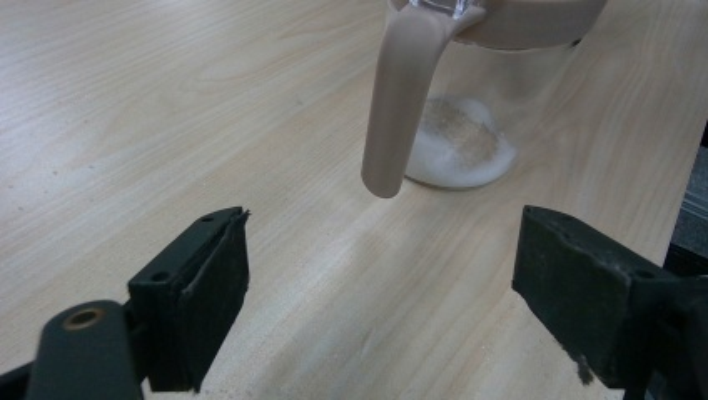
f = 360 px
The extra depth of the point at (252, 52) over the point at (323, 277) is 10.2cm.
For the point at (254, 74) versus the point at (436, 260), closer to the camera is the point at (436, 260).
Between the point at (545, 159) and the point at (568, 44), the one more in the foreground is the point at (568, 44).
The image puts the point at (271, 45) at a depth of 25.8cm.
